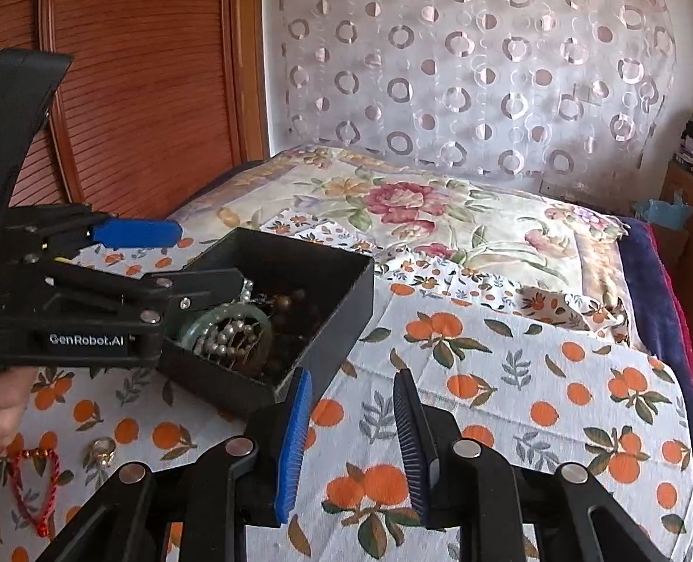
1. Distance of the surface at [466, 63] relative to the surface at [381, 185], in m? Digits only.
1.047
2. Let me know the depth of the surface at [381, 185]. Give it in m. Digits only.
1.209
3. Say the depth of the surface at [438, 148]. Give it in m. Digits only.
1.924
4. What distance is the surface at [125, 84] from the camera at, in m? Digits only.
0.767
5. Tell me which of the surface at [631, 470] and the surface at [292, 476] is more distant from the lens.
surface at [631, 470]
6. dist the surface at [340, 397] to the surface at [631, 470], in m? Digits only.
0.210
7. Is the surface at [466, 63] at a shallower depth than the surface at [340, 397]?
No
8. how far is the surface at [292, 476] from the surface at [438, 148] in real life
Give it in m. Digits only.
2.090
